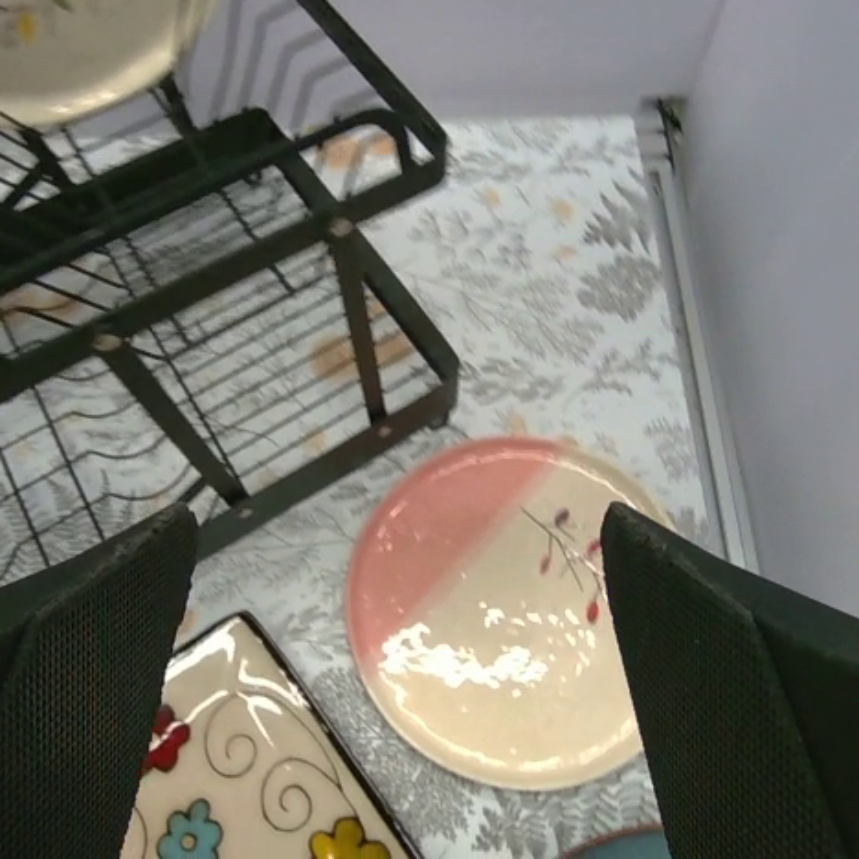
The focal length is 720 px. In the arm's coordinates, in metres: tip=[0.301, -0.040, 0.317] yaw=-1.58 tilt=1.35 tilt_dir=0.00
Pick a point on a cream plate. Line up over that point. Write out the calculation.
Cream plate: pixel (248, 777)
Spot straight below the gripper: (427, 695)
Gap right in the picture ≈ -0.100 m
Gap up in the picture ≈ -0.043 m
Picture right, in the arm's axes = (cos(yaw), sin(yaw)) = (cos(-1.58), sin(-1.58)) = (-0.009, -1.000)
Picture up, in the arm's axes = (-sin(yaw), cos(yaw)) = (1.000, -0.009)
Move = gap right × picture right + gap up × picture up = -0.100 × (-0.009, -1.000) + (-0.043) × (1.000, -0.009) = (-0.042, 0.100) m
New position = tip + move = (0.301, -0.040) + (-0.042, 0.100) = (0.259, 0.060) m
Distance to move = √((-0.042)² + 0.100²) = 0.108 m
Lined up to begin with (within 0.02 m)? 0.108 ≥ 0.02, so no
